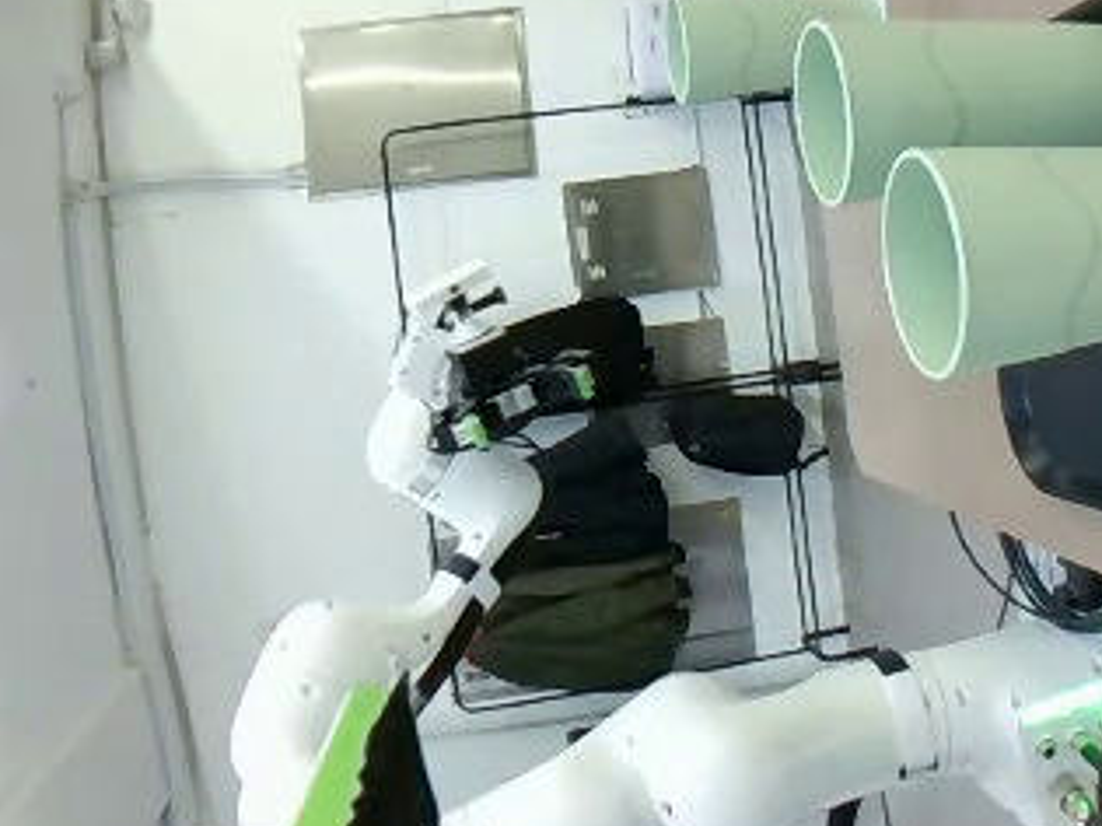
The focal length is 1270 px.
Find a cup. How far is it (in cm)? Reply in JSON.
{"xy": [1023, 253], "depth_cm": 43.5}
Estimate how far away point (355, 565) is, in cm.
414.5
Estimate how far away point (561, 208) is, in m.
4.262
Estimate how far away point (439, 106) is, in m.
4.148
